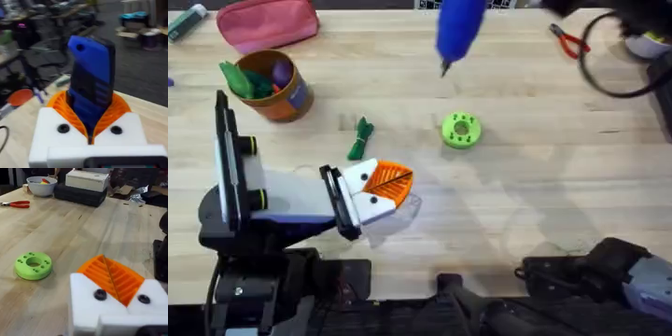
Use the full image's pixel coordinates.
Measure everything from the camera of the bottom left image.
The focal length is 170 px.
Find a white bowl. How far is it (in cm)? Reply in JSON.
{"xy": [41, 185], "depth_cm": 79.5}
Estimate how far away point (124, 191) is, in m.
1.442
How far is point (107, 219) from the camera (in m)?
0.694
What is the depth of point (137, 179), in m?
1.570
